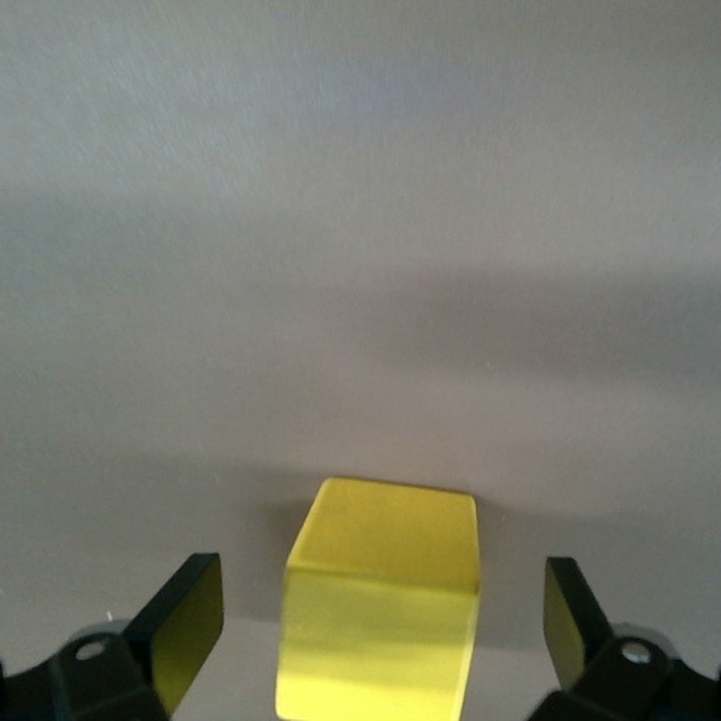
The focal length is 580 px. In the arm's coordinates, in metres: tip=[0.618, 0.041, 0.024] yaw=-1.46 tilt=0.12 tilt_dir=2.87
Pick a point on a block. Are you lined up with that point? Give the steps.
Block: at (382, 579)
Going straight down, the gripper lands at: (389, 574)
Error right in the image ≈ 0.000 m
Error up in the image ≈ 0.009 m
Image right, in the arm's axes = (cos(yaw), sin(yaw)) = (cos(-1.46), sin(-1.46)) = (0.111, -0.994)
Image up, in the arm's axes = (-sin(yaw), cos(yaw)) = (0.994, 0.111)
Move = error right * image right + error up * image up = 0.000 * (0.111, -0.994) + 0.009 * (0.994, 0.111) = (0.009, 0.001) m
Goal = tip + move = (0.618, 0.041) + (0.009, 0.001) = (0.627, 0.042) m
Length of the move = sqrt(0.009^2 + 0.001^2) = 0.009 m
Lined up (within 0.02 m)? 0.009 < 0.02, so yes
